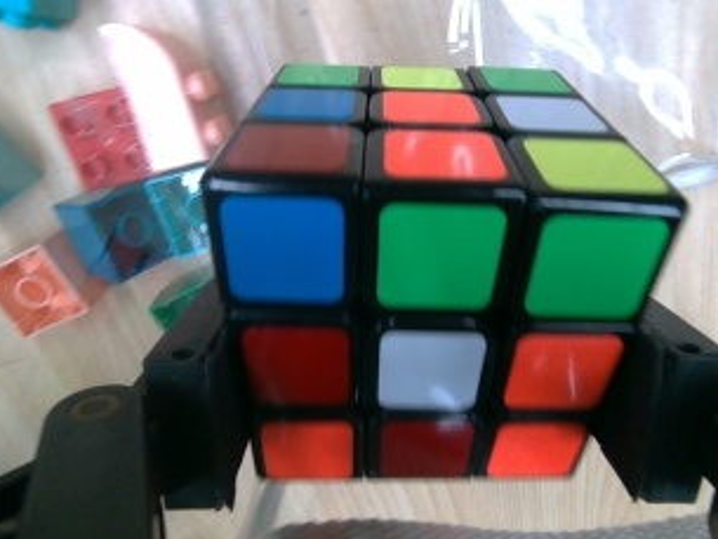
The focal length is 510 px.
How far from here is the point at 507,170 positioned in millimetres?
67

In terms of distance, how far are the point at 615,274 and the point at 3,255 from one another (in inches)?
9.43

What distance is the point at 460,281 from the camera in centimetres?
7.0

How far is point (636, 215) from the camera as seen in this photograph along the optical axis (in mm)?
64

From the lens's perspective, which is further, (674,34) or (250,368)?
(674,34)

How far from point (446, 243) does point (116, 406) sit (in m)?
0.05

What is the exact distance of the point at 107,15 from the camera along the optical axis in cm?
18.3

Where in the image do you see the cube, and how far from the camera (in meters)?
(424,269), 0.069 meters

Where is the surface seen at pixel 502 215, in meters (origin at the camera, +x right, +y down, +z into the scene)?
(0.018, -0.007, 0.064)

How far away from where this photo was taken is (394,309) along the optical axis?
73 millimetres

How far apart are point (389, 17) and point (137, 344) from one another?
18.0 centimetres

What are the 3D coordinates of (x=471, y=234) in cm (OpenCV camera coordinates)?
(1.5, -0.5, 6.6)

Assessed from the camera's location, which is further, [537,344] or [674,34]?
[674,34]

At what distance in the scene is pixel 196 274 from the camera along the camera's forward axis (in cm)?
22.6

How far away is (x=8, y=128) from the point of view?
0.20 metres

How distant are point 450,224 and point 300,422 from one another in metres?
0.04

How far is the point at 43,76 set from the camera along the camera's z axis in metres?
0.19
